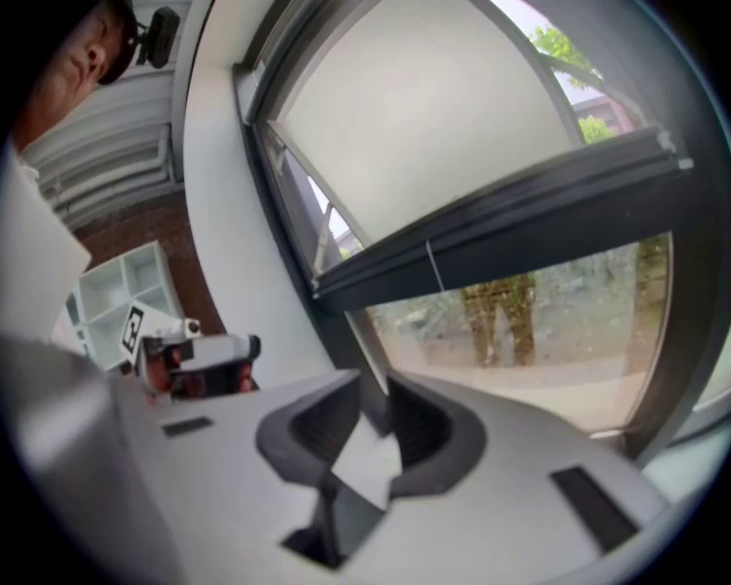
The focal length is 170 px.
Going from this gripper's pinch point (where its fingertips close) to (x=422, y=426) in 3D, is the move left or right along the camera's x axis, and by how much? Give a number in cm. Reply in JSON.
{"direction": "right", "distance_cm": 3.2}

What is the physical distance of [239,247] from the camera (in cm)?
45.6

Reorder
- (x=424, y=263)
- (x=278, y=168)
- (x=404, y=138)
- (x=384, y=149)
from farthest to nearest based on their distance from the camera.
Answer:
(x=278, y=168) → (x=384, y=149) → (x=404, y=138) → (x=424, y=263)

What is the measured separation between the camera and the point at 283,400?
58 millimetres

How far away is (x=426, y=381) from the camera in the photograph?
0.092 metres

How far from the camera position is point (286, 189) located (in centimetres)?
53.5

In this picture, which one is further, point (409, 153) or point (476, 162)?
point (409, 153)

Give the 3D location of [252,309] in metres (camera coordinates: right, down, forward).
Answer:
(-0.347, 0.066, 0.453)

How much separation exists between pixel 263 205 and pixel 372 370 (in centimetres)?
75.7

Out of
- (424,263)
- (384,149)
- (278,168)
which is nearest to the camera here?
(424,263)

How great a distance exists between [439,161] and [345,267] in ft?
1.358

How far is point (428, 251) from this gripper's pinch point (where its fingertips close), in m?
0.209

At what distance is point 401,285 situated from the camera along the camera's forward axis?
12.88 inches

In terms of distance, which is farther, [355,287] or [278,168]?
[278,168]

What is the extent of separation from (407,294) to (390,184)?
41.9cm

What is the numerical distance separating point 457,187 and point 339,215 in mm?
446

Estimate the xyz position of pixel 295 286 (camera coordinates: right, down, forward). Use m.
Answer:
(-0.249, -0.003, 0.548)

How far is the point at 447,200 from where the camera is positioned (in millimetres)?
479

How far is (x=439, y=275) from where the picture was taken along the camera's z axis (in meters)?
0.267

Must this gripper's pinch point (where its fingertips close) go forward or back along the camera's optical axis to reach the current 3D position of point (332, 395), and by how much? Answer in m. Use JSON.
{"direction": "back", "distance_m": 0.030}

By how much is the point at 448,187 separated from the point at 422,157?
12.2 centimetres

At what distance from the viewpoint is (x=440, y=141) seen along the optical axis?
38.0 centimetres

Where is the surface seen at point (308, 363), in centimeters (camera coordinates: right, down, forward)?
(-20.5, 25.9, 53.3)

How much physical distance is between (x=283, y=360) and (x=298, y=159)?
741 millimetres

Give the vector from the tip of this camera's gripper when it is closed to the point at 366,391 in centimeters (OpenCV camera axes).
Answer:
(-0.9, 36.5, 52.2)

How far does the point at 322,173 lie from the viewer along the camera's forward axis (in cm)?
61.4
